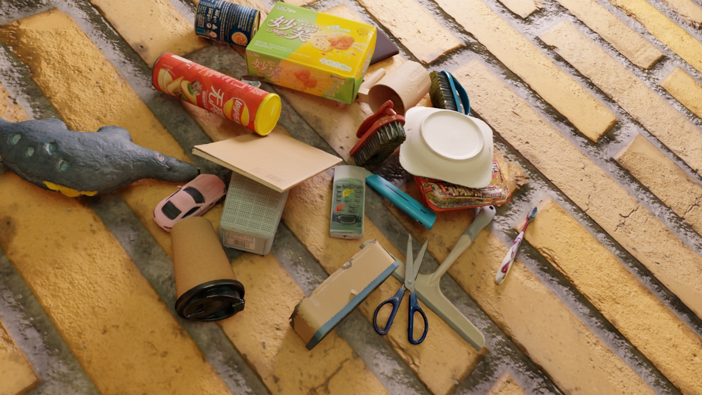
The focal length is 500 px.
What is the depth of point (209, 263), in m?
0.654
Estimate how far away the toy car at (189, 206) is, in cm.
77.4
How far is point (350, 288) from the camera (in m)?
0.696
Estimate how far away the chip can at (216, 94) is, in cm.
84.4
